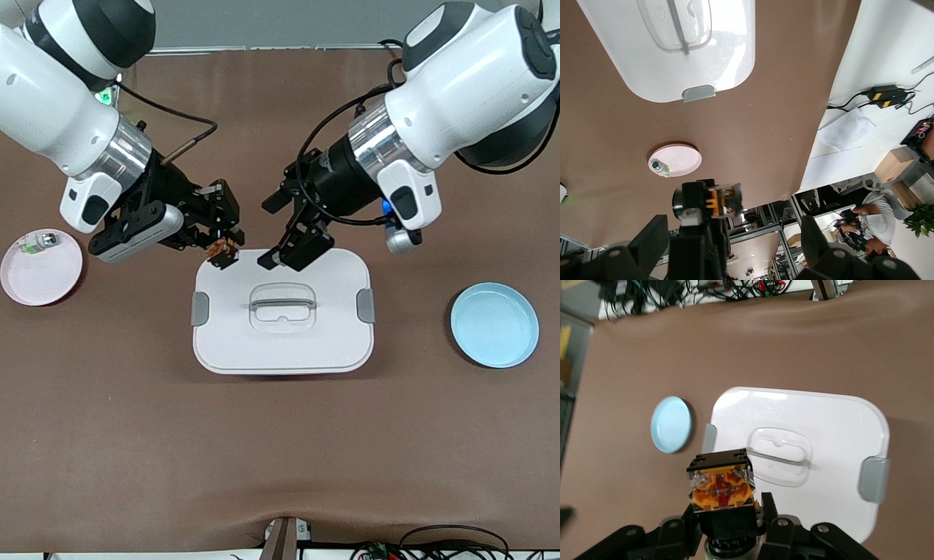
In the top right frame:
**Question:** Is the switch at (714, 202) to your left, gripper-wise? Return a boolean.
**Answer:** True

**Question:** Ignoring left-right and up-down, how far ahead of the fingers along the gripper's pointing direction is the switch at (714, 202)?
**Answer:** Something like 0.124 metres.

